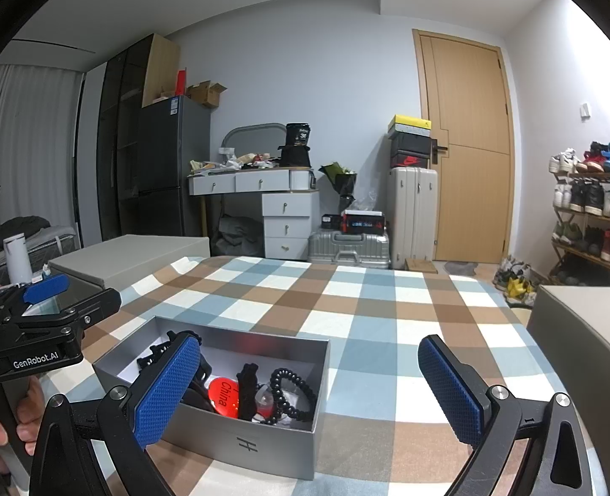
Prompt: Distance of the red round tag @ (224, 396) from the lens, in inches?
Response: About 7.0 in from the camera.

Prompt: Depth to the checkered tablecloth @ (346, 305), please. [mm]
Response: About 402 mm.

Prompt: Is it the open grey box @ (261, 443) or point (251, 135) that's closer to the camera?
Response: Should be the open grey box @ (261, 443).

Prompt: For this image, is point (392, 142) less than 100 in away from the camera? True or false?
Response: True

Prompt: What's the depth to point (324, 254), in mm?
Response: Depth: 1499 mm.

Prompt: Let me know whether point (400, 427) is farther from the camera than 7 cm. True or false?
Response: True

